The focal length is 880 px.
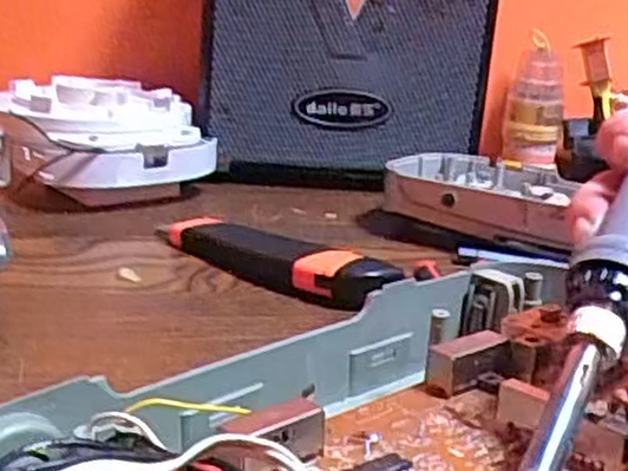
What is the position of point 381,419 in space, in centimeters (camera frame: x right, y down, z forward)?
(1.7, 4.6, 21.8)

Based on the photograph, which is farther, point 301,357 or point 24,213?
point 24,213

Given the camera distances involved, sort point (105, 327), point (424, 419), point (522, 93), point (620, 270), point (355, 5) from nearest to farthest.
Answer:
point (620, 270) → point (424, 419) → point (105, 327) → point (355, 5) → point (522, 93)

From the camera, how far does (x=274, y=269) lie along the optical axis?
0.45 m

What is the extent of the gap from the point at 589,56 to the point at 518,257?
283 mm

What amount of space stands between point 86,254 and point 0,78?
314 millimetres

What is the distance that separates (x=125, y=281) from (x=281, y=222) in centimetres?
15.2

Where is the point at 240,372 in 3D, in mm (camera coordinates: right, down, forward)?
(-22, 42, 268)

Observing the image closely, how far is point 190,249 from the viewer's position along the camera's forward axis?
1.594ft

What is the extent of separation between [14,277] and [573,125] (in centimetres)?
48.2

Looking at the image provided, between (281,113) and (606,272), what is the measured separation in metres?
0.46

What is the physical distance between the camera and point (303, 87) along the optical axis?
0.63m

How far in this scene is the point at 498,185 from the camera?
60.8cm

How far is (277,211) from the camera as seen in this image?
58.8 cm

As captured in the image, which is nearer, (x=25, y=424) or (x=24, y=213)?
(x=25, y=424)

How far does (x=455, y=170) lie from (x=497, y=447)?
0.43m

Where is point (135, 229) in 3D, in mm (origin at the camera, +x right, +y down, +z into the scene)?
(-106, -4, 527)

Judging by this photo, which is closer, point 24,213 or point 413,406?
point 413,406

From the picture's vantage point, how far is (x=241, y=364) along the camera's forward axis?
10.53 inches

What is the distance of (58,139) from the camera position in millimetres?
537

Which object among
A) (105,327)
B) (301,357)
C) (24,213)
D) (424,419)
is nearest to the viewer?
(424,419)

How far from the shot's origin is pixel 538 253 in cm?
50.7

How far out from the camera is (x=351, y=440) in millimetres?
206
